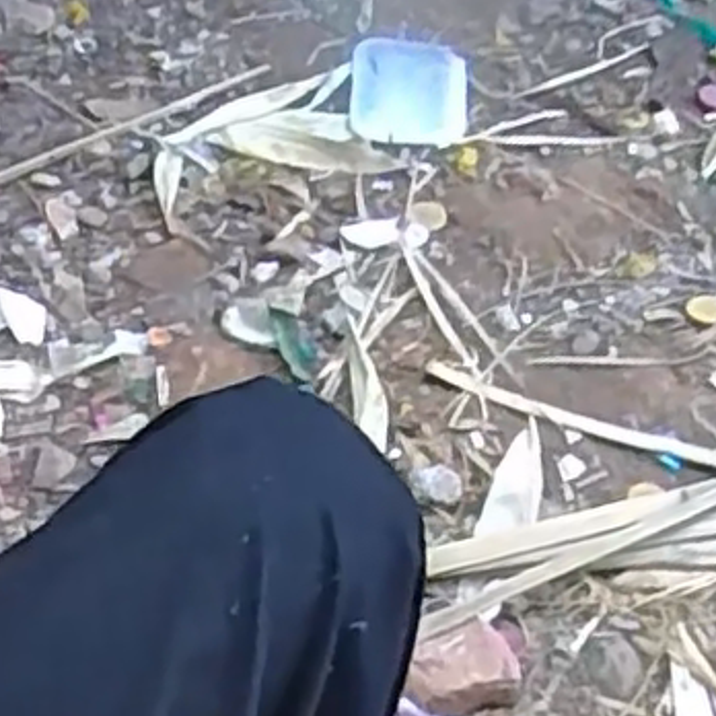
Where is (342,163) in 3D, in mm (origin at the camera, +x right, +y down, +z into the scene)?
(-17, -199, 1271)

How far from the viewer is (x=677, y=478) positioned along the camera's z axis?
1.04 meters

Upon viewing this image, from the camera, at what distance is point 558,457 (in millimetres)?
1054

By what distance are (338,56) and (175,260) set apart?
33.1cm

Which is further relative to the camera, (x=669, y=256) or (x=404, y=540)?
(x=669, y=256)

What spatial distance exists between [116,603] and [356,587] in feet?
0.24

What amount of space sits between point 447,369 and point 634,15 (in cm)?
57.2

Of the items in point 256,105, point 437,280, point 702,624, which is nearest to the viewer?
point 702,624

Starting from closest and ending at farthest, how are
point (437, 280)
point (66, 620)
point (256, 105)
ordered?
point (66, 620)
point (437, 280)
point (256, 105)

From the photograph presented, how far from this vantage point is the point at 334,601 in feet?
1.22

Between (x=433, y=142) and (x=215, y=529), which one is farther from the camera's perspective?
(x=433, y=142)

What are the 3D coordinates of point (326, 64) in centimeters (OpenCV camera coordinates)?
(-3.6, -32.1, 136.3)

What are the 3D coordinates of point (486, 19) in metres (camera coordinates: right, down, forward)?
(0.144, -0.382, 1.415)

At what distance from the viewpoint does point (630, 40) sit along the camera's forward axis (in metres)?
1.41

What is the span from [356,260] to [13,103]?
44.6 centimetres

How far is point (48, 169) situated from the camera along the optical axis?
1.27 m

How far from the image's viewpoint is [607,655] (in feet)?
3.08

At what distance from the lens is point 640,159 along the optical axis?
50.49 inches

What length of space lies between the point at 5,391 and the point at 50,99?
40.3 centimetres

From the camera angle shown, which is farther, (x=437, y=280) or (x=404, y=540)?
(x=437, y=280)

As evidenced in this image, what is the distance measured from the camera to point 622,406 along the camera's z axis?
3.592 ft

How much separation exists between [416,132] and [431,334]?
0.26 metres

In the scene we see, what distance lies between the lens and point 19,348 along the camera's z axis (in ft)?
3.69
